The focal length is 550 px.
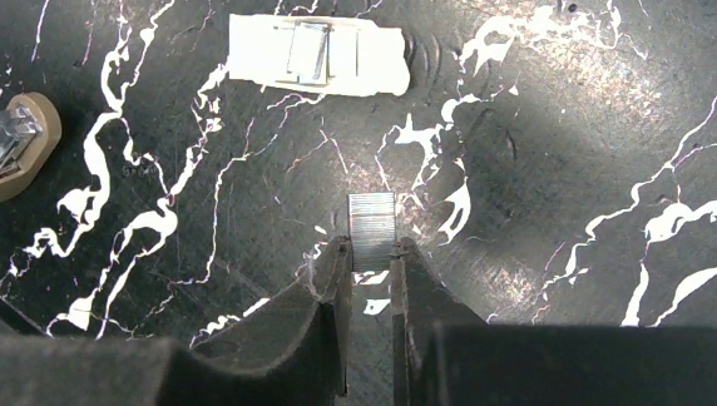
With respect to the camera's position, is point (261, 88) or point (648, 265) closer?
point (648, 265)

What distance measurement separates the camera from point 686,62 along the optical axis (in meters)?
0.20

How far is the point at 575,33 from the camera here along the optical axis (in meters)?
0.21

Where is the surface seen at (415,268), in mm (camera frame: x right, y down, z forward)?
(12, 14, 115)

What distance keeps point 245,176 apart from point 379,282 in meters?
0.08

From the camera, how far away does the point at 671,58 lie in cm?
20.6

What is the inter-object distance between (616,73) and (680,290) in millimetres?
97

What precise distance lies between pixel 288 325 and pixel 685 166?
0.641 feet

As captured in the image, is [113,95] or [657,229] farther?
[113,95]

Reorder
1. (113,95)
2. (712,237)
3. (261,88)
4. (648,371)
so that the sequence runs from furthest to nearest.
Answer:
(113,95)
(261,88)
(712,237)
(648,371)

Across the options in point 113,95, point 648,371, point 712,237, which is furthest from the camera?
point 113,95

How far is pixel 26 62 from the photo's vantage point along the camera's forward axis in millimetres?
286

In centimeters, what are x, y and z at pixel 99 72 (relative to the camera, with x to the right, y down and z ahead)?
(-12.8, -6.5, 27.6)

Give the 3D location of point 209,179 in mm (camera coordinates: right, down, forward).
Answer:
(-72, -12, 272)

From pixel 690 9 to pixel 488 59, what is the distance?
81 mm

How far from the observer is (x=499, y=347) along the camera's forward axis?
33 mm

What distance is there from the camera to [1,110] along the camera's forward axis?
27.9cm

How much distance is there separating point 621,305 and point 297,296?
0.18m

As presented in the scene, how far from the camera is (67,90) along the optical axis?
0.930ft

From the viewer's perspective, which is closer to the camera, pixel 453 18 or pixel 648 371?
pixel 648 371

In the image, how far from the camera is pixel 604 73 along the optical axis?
0.21m

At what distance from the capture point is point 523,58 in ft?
0.73

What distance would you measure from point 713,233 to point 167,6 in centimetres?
26.4
